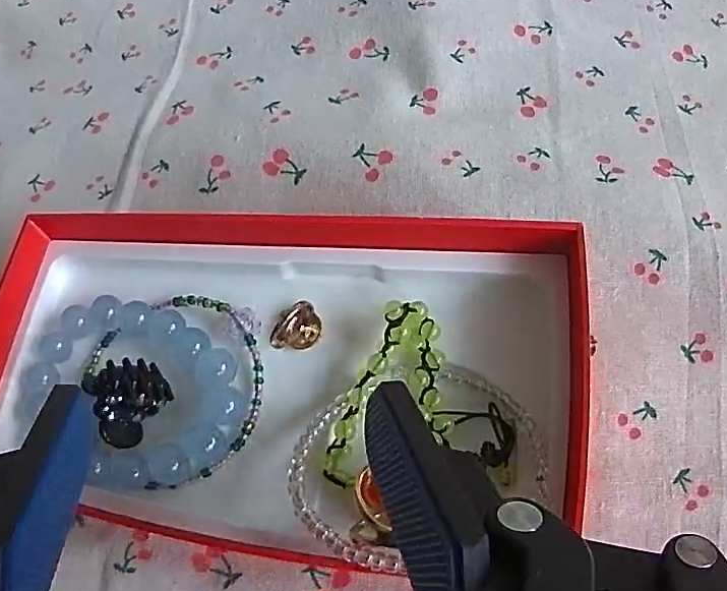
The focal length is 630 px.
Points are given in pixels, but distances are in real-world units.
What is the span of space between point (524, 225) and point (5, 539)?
0.462ft

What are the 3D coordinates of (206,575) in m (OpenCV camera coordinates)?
(-0.046, 0.091, 0.183)

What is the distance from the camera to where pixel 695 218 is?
21.3 centimetres

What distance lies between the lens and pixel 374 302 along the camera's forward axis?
181mm

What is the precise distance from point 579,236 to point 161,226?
123mm

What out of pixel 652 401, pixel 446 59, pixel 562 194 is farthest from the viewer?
pixel 446 59

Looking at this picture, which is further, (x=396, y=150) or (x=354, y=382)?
(x=396, y=150)

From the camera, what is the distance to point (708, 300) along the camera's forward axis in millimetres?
200

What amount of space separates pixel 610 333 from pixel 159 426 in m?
0.148

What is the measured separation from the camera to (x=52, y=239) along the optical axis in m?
0.199

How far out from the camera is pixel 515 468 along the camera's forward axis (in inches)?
6.07

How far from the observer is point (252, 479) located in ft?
0.541

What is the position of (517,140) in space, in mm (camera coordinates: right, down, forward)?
(62, -59, 238)

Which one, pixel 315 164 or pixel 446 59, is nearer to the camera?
pixel 315 164

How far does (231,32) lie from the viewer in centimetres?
29.1

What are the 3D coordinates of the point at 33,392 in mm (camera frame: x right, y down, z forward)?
(-102, 33, 176)

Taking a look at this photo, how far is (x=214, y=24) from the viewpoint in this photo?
0.295 metres

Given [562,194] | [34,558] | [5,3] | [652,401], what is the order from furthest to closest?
[5,3]
[562,194]
[652,401]
[34,558]

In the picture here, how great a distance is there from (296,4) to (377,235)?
0.571 ft

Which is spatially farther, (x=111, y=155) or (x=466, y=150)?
(x=111, y=155)

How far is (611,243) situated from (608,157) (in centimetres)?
4.1

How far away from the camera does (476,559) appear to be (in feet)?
0.250

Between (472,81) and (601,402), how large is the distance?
0.467 feet
